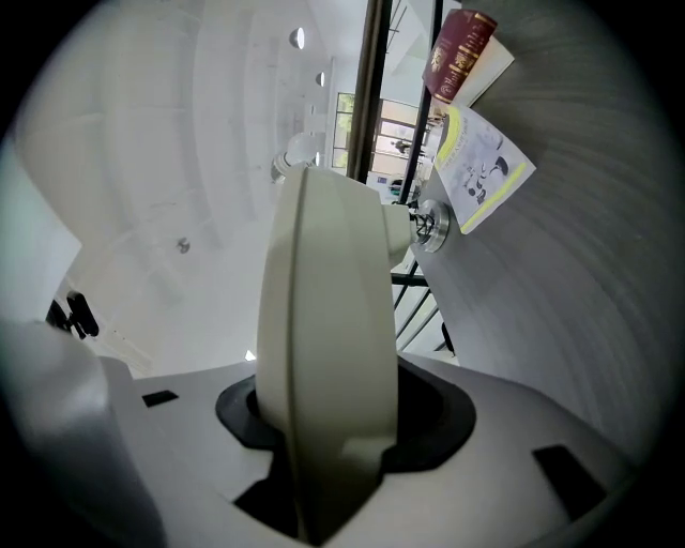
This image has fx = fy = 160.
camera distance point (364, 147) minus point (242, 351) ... -1.56 m
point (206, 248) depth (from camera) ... 2.59 m
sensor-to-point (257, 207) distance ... 3.78 m
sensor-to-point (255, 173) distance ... 3.29 m
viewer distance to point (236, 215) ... 3.15 m
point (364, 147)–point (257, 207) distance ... 4.28 m
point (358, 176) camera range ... 0.53 m
